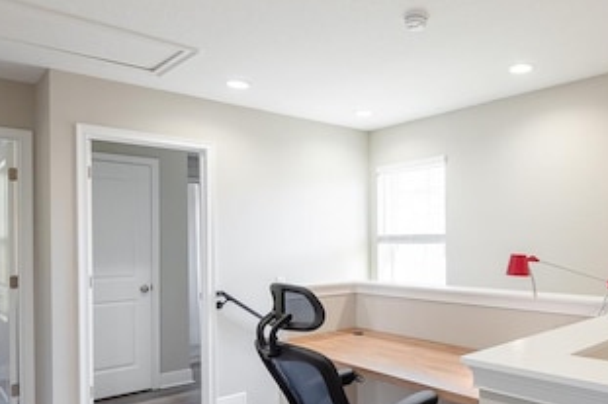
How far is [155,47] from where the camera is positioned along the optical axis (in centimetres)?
320

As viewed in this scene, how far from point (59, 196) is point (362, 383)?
2304 mm

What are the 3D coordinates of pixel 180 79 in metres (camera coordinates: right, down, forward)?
(-0.78, -0.83, 3.77)

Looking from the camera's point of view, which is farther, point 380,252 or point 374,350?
point 380,252

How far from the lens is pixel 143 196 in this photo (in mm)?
5031

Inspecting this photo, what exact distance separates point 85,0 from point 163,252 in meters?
2.79

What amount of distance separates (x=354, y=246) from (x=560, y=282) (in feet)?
6.91

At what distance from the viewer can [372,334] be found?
3045 millimetres

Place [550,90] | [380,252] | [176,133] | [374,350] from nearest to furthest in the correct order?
1. [374,350]
2. [550,90]
3. [176,133]
4. [380,252]

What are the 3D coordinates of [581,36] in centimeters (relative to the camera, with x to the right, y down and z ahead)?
(155, -93, 258)

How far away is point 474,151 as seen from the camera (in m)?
4.04

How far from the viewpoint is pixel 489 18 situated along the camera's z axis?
8.09 ft

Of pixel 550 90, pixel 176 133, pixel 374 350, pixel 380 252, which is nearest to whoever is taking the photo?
pixel 374 350

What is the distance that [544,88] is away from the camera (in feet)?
11.5

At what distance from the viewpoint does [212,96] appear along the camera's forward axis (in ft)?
13.7

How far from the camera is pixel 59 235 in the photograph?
143 inches

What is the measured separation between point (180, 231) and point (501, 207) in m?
3.04

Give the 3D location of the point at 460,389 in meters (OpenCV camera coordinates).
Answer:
(0.63, 0.75, 1.86)

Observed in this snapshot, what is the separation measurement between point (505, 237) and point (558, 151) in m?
0.78

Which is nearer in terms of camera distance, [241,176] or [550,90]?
[550,90]

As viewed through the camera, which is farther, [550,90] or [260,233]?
[260,233]

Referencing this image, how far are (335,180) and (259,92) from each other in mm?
1229

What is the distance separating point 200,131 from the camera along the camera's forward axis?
13.8 feet
